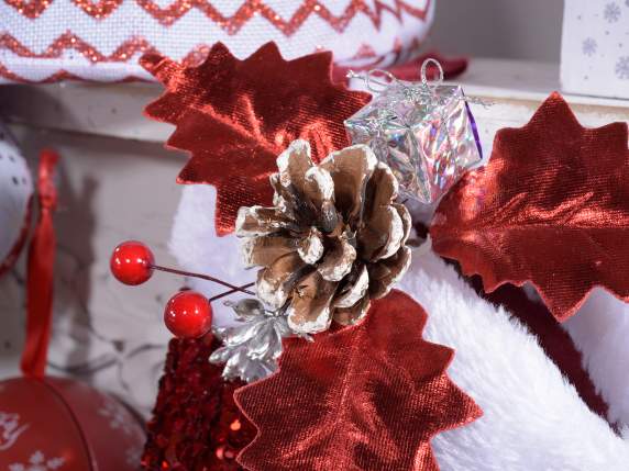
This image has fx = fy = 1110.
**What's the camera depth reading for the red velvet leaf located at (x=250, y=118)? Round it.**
~28 centimetres

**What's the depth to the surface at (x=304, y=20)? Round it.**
~32 centimetres

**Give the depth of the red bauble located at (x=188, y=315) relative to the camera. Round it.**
~26 centimetres

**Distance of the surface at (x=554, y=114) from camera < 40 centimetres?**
Yep

